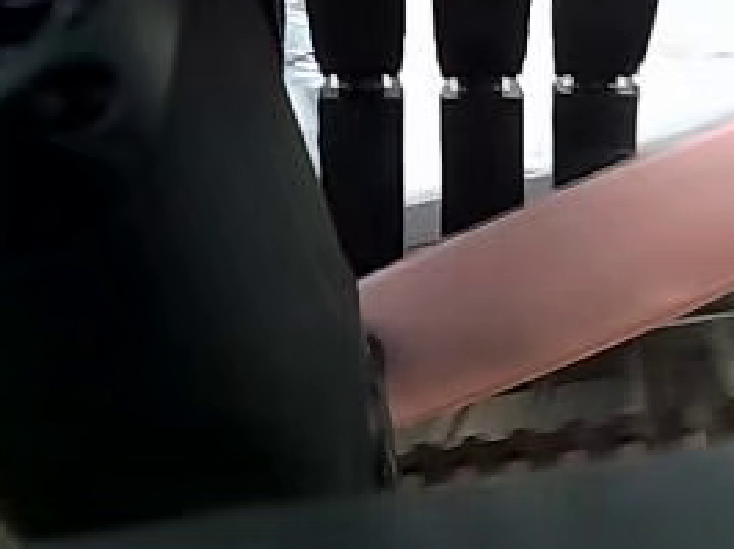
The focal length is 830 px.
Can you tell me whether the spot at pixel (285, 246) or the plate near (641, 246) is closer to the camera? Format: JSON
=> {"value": "spot at pixel (285, 246)"}
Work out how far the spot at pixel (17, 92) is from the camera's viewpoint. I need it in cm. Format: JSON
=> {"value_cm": 5}
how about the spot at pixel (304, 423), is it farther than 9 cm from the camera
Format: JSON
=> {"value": false}
